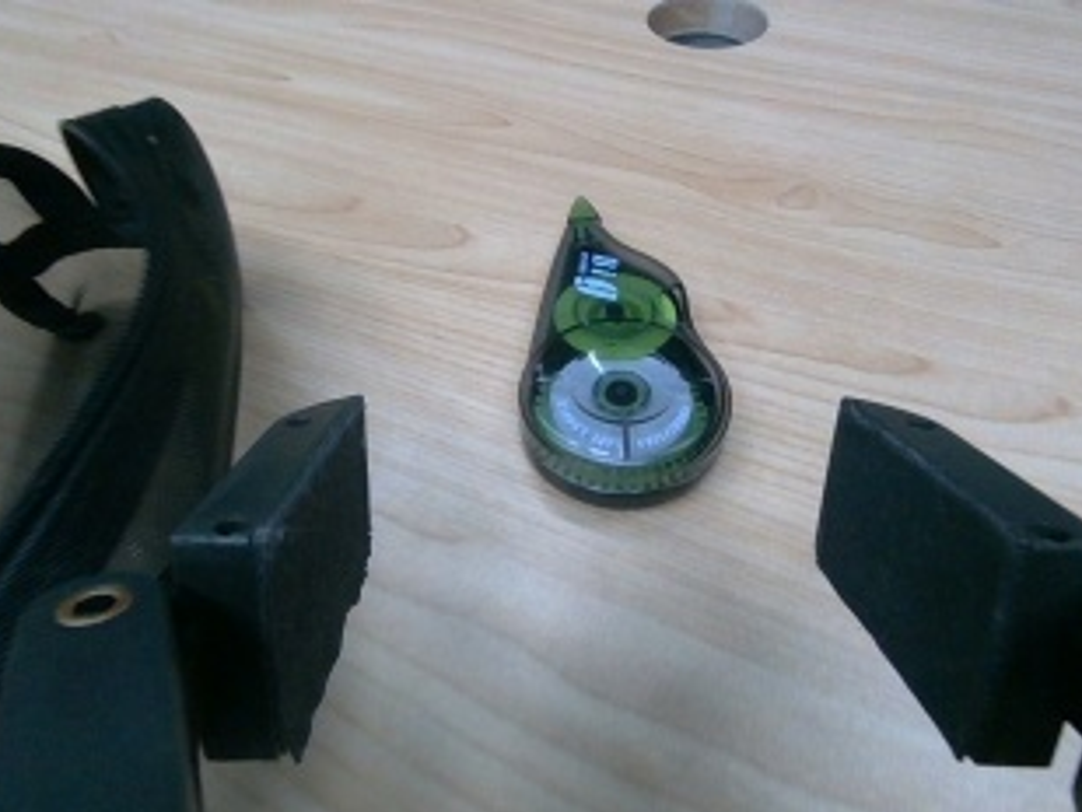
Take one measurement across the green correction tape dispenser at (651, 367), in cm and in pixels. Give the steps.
True span ~ 4.8 cm
Edges: (536, 336), (725, 388)
Apparent span = sqrt((725 - 536)**2 + (388 - 336)**2) = 196 px
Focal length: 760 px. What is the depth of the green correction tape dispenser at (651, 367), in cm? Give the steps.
Distance = focal length * true span / apparent span = 760 * 4.8 / 196 = 18.6 cm
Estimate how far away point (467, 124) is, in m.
0.28
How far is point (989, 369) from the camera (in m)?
0.19
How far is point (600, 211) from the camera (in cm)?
24.0
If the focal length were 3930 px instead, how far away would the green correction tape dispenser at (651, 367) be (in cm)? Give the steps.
Distance = focal length * true span / apparent span = 3930 * 4.8 / 196 = 96.2 cm
